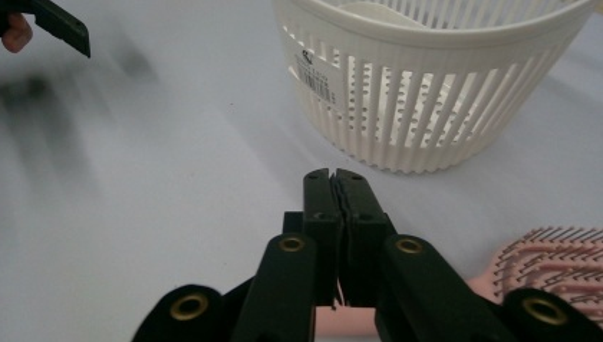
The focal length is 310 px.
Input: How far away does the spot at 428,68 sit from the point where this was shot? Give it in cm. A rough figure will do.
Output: It's 12 centimetres away.
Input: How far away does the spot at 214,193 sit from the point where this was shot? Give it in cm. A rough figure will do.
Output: It's 20 centimetres away.
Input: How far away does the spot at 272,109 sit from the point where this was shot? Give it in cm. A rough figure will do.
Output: It's 23 centimetres away.
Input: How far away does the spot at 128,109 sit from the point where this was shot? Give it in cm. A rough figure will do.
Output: It's 25 centimetres away.
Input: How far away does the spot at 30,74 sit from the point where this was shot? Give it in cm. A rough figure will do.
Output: It's 30 centimetres away.
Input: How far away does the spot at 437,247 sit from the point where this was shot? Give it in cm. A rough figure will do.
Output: It's 16 centimetres away.
